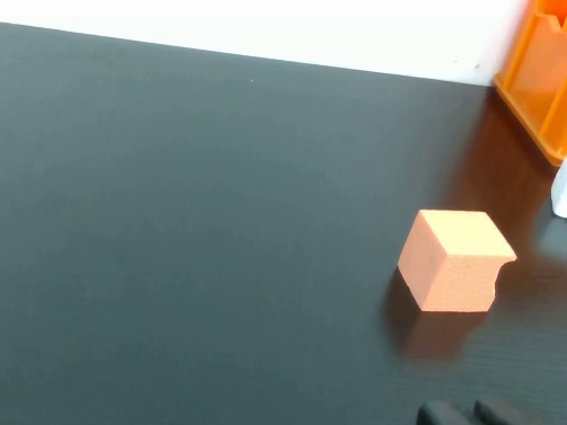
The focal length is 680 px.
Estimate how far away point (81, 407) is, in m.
0.27
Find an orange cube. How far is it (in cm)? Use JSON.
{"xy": [455, 253], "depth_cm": 31.8}
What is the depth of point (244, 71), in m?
0.54
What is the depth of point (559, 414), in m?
0.30
